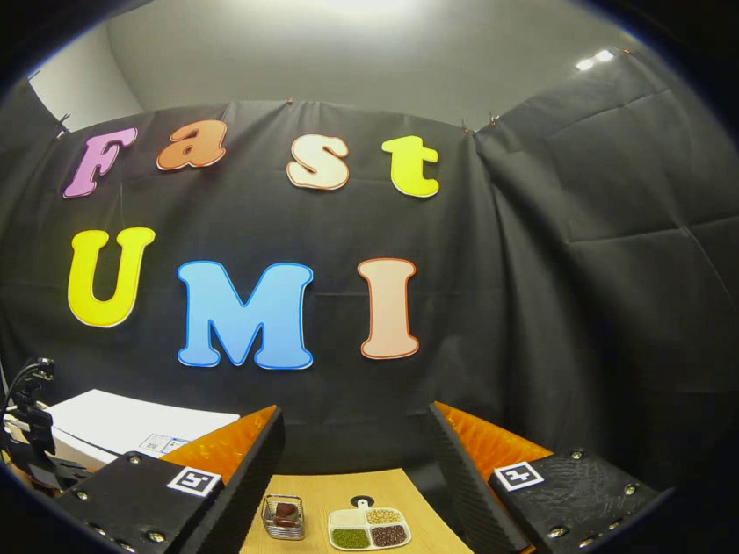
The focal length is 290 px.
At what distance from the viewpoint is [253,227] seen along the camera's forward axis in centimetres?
64.4

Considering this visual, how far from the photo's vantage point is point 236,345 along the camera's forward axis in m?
0.577

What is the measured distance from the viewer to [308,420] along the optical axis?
59.0cm

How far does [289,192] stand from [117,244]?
49.9 centimetres

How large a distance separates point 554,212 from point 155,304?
106.7 cm

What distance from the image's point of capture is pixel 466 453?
0.088 m

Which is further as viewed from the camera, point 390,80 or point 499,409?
point 390,80

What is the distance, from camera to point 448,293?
2.562 ft

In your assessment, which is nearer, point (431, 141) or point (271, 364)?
point (271, 364)

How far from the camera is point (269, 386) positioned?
0.580 metres

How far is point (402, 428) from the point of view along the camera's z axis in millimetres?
658

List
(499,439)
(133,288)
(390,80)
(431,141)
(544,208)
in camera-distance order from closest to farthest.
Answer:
(499,439) < (133,288) < (544,208) < (431,141) < (390,80)

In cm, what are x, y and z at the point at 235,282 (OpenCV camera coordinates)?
(-31.3, 1.1, 60.4)

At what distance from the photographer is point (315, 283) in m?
0.670

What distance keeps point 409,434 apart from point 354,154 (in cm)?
94.0

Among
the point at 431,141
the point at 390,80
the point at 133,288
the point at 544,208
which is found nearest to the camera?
the point at 133,288

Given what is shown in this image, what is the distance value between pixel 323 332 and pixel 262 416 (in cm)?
53.5

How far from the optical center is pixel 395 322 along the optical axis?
716 mm

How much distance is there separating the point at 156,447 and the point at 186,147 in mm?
837

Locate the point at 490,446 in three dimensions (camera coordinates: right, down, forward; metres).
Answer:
(0.054, 0.081, 0.091)

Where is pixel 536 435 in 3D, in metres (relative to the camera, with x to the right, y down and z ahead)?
(0.485, 0.495, 0.569)

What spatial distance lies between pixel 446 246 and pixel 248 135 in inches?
27.86

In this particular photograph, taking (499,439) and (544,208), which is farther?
(544,208)
